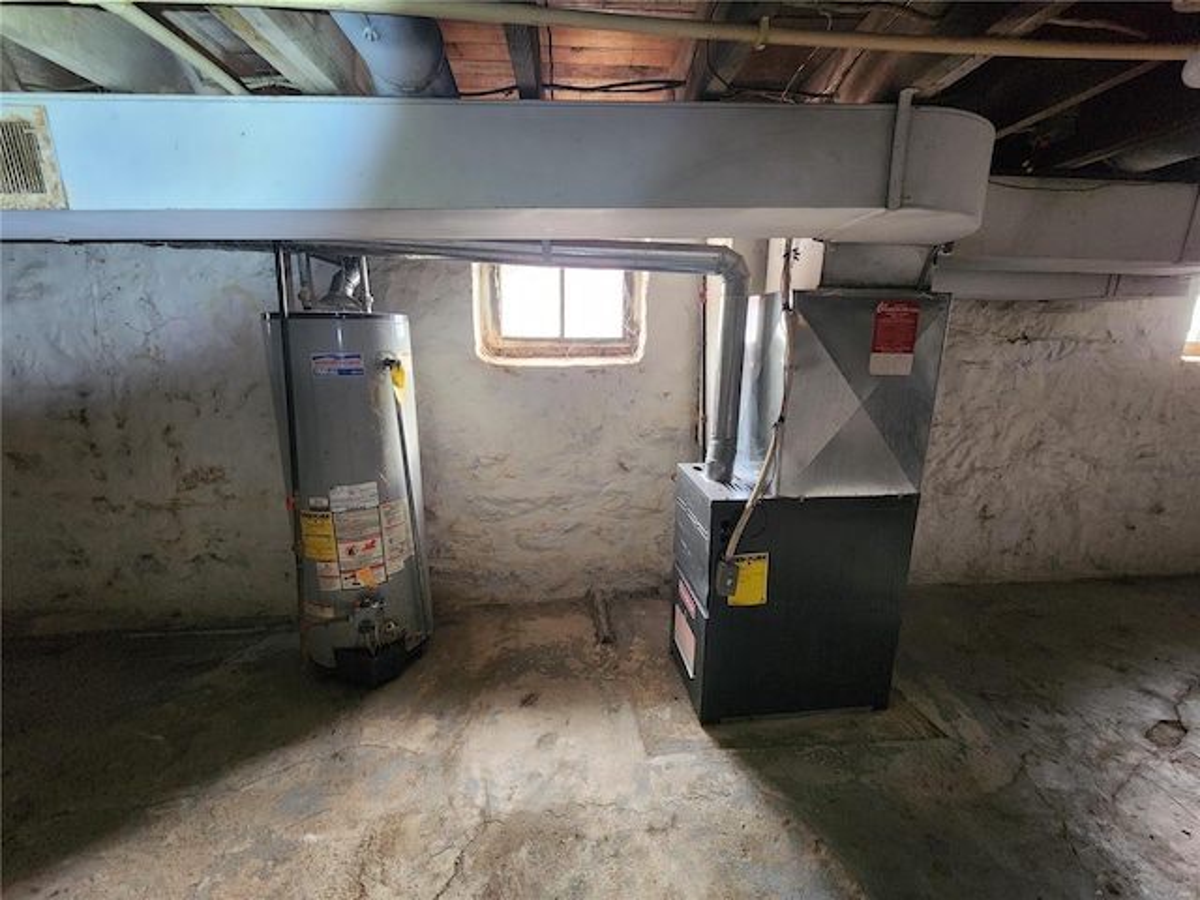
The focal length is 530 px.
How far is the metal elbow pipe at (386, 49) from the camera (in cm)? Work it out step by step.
Endpoints: (331, 13), (457, 96)
Actual span ≈ 28.5 cm
Span in the image = √((457 − 331)² + (96 − 13)²) = 151 px
Distance from the camera = focal length × actual span / span in the image = 530 × 28.5 / 151 = 100.0 cm
